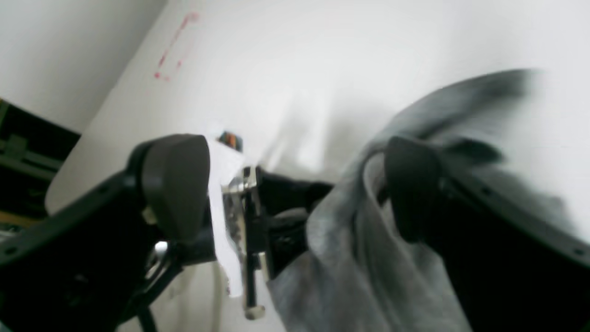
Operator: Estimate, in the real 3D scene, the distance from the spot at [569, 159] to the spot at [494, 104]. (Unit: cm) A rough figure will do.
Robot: I get 7 centimeters.
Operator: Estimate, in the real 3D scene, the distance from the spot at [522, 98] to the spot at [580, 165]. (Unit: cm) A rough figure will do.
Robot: I get 7 centimeters.
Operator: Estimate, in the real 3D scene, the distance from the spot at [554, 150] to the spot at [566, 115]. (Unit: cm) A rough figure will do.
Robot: I get 3 centimeters.
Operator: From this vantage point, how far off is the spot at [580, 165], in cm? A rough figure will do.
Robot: Estimated at 18 centimeters.
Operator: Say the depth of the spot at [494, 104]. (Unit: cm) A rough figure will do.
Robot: 22 centimeters.
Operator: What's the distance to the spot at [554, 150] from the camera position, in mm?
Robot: Roughly 192 millimeters.
